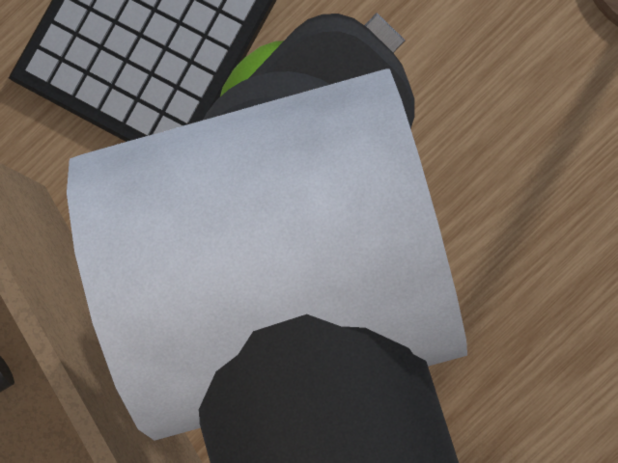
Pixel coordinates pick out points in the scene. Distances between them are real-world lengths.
The distance from the spot at (98, 0) to the spot at (538, 428) is 39.5 cm.
From the viewpoint of this photo, the spot at (182, 460) is 80.4 cm away.
Seen from the camera, the spot at (237, 35) lies at a depth of 87.8 cm.
